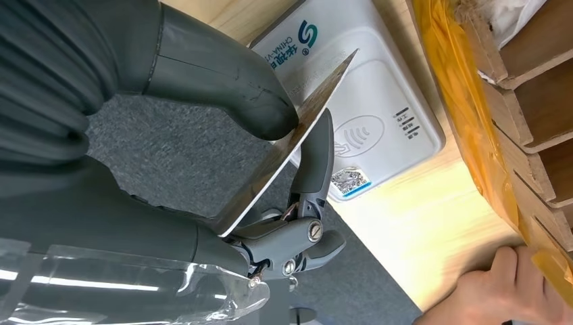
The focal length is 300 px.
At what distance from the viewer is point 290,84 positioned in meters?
0.153

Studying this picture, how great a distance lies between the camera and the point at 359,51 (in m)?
0.145

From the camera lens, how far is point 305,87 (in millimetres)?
153

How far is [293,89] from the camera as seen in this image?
154 mm

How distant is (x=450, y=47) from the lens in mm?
129

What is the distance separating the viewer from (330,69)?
0.149 meters

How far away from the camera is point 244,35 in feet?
0.566

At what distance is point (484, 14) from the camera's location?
0.112m
